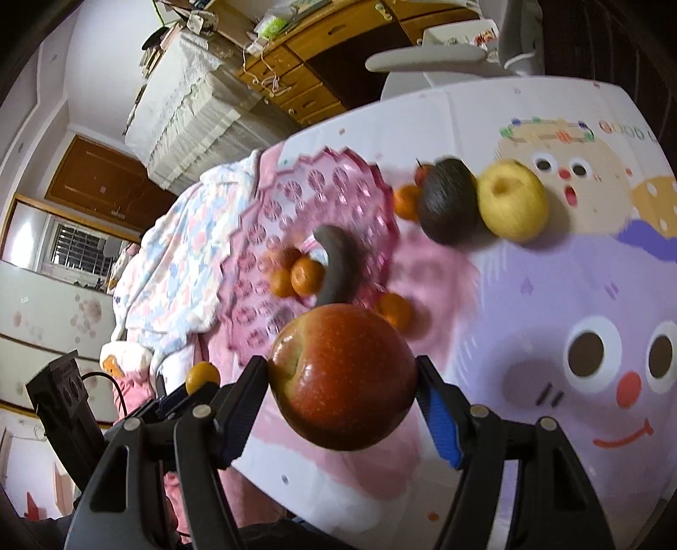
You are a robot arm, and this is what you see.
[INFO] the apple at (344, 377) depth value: 87 mm
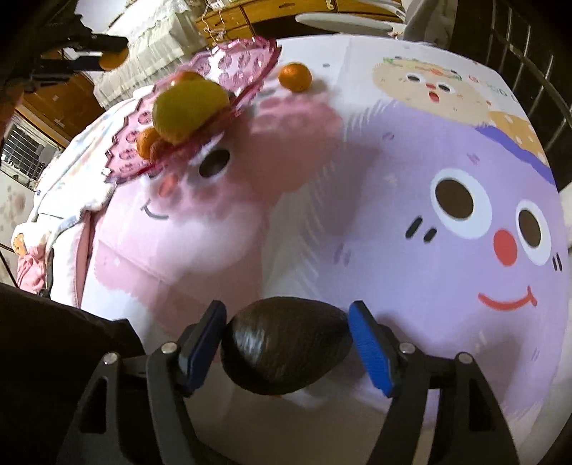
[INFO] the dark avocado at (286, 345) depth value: 90 mm
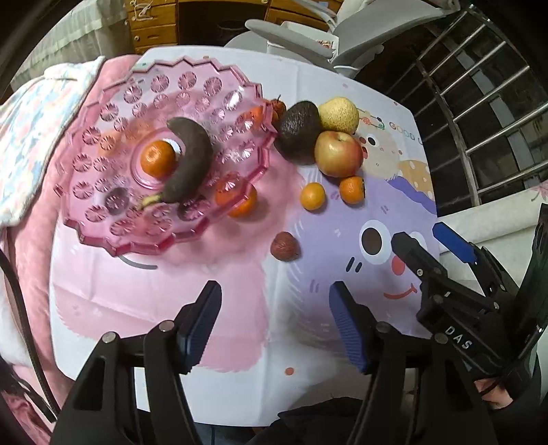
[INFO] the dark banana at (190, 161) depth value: 211 mm
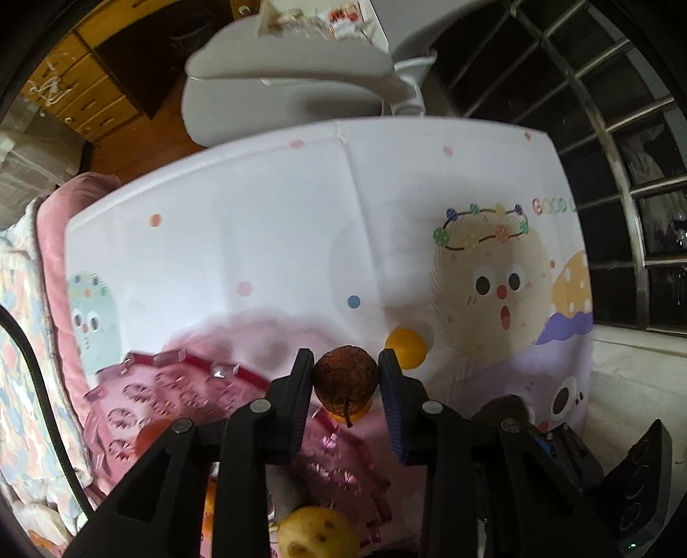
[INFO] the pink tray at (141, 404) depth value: 160 mm
